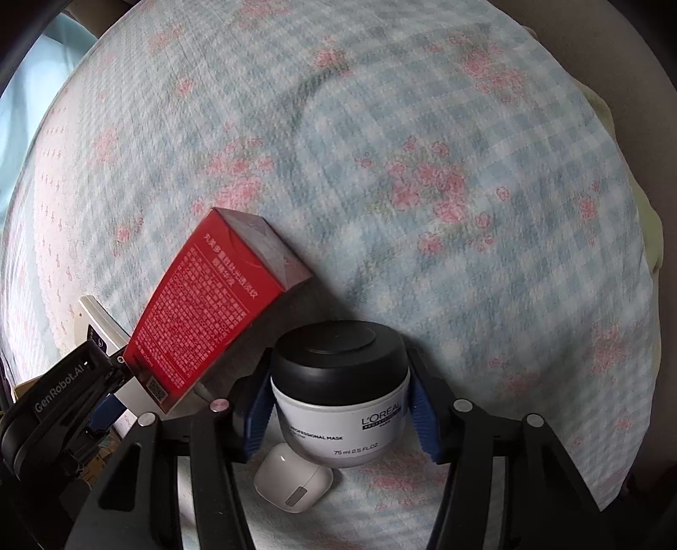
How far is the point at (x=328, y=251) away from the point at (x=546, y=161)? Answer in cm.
approx. 12.9 cm
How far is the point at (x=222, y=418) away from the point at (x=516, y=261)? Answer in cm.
approx. 13.8 cm
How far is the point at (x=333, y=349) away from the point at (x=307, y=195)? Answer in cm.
approx. 6.9 cm
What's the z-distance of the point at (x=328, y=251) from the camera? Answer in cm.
approx. 11.5 cm
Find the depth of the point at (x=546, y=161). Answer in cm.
approx. 9.4 cm
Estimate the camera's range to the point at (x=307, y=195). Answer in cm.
approx. 11.2 cm
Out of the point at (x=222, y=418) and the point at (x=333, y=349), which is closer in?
the point at (x=222, y=418)
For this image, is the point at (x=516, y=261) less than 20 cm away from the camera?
yes
